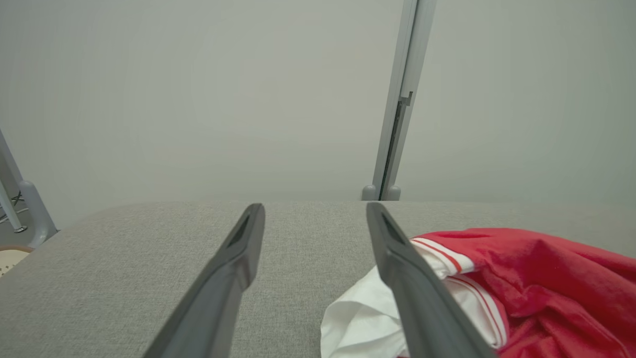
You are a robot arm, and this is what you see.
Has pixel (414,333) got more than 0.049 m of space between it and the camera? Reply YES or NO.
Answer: YES
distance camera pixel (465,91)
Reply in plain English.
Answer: Its depth is about 0.659 m.
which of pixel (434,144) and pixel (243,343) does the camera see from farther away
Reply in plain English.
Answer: Probably pixel (434,144).
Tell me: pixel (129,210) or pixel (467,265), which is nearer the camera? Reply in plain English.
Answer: Pixel (467,265) is nearer.
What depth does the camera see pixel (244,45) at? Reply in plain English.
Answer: That's 0.590 m.
